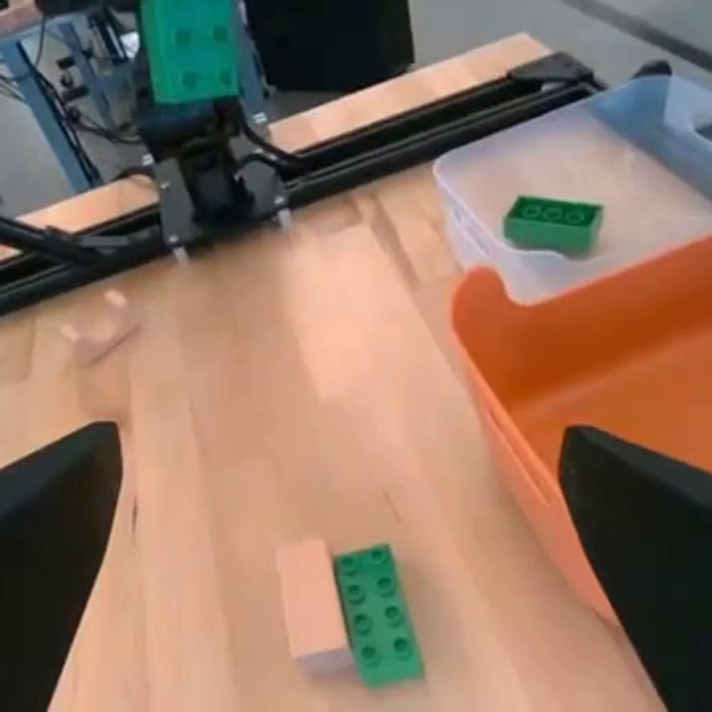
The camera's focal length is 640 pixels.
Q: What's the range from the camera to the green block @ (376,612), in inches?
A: 12.8
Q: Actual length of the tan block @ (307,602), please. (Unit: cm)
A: 6.8
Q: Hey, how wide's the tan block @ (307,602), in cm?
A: 3.0
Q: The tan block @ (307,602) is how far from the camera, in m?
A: 0.331
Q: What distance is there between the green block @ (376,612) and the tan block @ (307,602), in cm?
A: 3.6
